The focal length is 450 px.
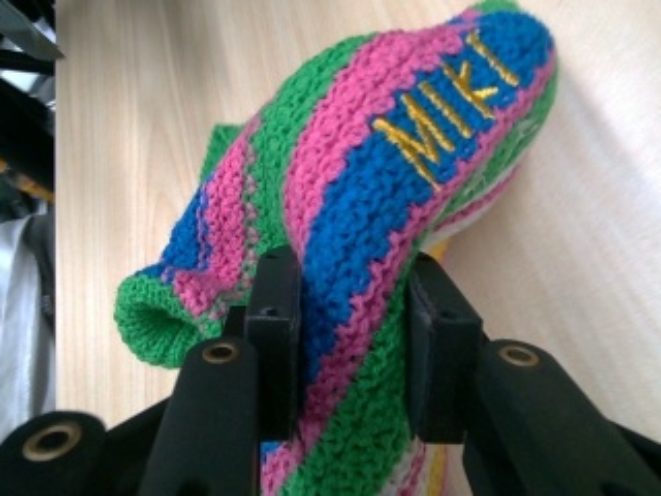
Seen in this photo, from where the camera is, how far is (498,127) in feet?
0.299

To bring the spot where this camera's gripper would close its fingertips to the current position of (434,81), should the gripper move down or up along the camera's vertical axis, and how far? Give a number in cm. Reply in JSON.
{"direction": "up", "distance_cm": 3.9}

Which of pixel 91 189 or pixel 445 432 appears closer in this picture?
pixel 445 432

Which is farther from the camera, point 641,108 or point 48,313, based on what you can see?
point 48,313

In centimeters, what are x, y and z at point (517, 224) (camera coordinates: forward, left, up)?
(14.4, -5.8, 0.7)

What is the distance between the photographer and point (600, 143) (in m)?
0.143

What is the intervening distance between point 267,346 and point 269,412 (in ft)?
0.038

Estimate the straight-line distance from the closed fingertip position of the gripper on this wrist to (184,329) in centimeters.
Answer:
5.1

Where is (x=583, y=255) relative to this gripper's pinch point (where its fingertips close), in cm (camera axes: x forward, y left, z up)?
(2.3, -7.3, 0.4)

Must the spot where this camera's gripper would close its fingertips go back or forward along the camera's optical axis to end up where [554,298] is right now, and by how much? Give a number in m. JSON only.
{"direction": "forward", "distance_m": 0.022}

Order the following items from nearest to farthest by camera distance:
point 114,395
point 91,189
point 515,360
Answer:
1. point 515,360
2. point 114,395
3. point 91,189

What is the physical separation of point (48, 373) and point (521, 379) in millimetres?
328

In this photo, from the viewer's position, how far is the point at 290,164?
9.9 centimetres

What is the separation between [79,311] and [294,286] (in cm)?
16.2

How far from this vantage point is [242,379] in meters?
0.062

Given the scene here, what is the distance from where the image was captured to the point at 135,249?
7.82 inches

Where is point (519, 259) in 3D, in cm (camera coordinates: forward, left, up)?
(14.1, -5.8, -0.3)

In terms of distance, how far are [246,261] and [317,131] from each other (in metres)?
0.042

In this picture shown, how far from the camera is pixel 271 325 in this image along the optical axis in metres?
0.071

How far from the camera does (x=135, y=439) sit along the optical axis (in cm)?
6.1

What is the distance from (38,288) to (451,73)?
0.337m

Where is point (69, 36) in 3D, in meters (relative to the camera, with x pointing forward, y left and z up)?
(0.267, 0.163, 0.132)

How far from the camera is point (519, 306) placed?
0.138 metres

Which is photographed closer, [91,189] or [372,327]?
[372,327]

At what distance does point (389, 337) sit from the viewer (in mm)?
83

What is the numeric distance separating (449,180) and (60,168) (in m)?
0.226

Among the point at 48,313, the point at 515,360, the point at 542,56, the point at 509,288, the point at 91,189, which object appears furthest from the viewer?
the point at 48,313
